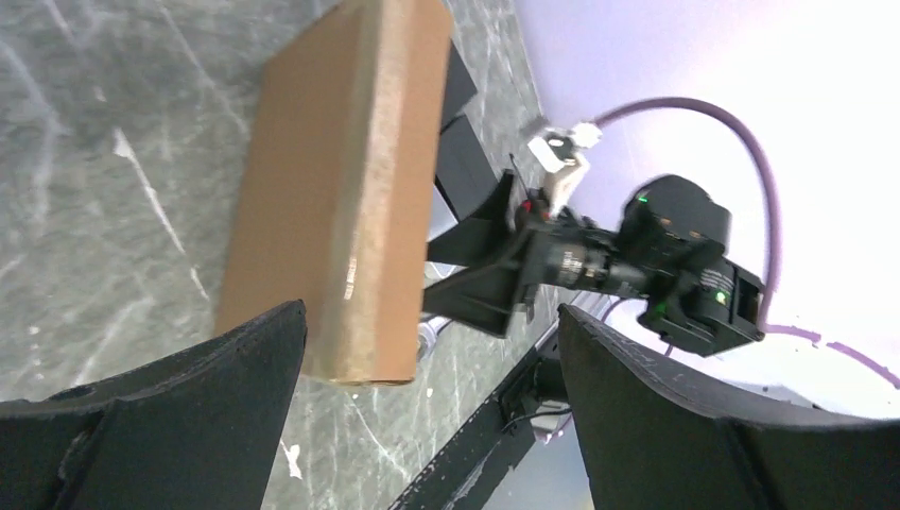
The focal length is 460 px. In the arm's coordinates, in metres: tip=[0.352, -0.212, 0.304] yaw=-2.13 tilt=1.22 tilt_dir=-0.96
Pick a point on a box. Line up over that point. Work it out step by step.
Box: pixel (329, 234)
Where the gripper would land: (162, 320)
Gap right in the image ≈ 0.039 m
Gap up in the image ≈ 0.049 m
Image right, in the arm's axes = (cos(yaw), sin(yaw)) = (cos(-2.13), sin(-2.13)) = (-0.531, -0.848)
Image up, in the arm's axes = (-sin(yaw), cos(yaw)) = (0.848, -0.531)
Move = gap right · image right + gap up · image up = 0.039 · (-0.531, -0.848) + 0.049 · (0.848, -0.531) = (0.021, -0.059) m
New position = tip + move = (0.352, -0.212) + (0.021, -0.059) = (0.373, -0.271) m
Distance to move = √(0.021² + (-0.059)²) = 0.063 m
Lined up already (within 0.02 m)? 0.063 ≥ 0.02, so no
